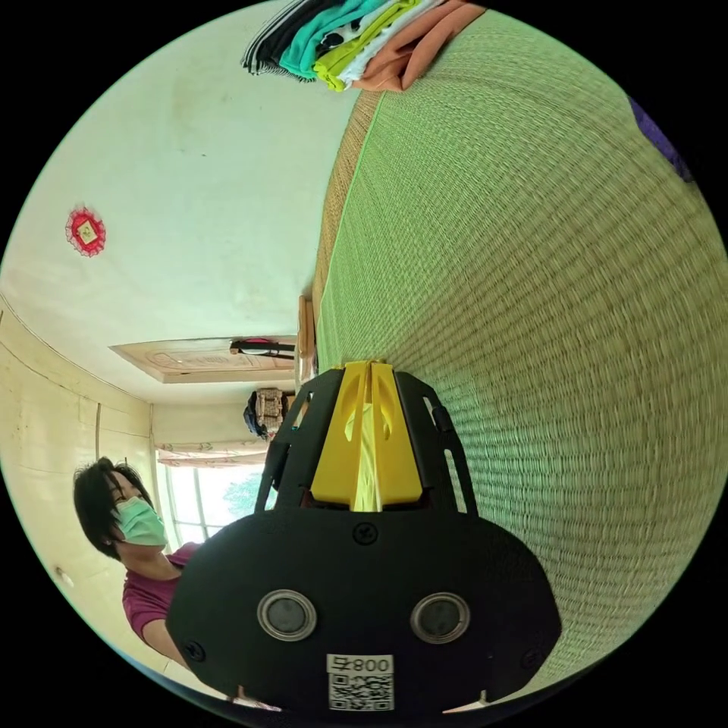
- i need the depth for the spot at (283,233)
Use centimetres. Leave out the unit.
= 63.4
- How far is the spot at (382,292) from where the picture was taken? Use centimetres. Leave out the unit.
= 22.3
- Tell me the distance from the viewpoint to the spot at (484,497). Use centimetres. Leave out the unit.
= 9.4
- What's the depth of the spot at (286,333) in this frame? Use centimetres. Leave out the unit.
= 132.5
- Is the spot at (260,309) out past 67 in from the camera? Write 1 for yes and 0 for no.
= 0
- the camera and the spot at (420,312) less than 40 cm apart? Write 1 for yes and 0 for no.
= 1
